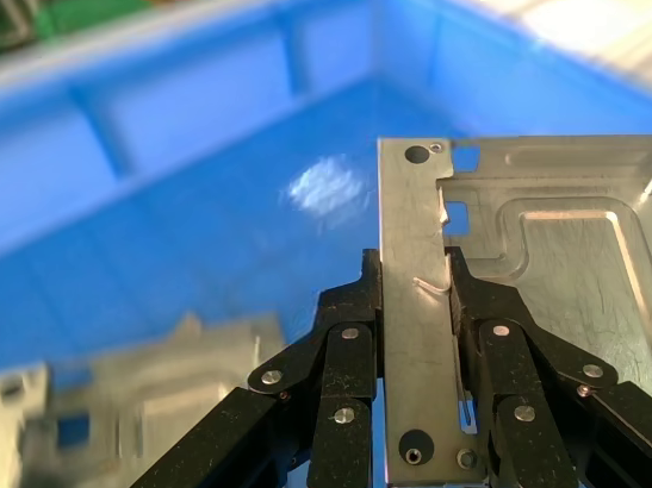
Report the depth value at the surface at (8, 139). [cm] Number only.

27.7

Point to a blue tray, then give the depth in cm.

(168, 119), 32.2cm

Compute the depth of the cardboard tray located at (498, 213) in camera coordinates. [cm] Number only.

no cardboard tray in view

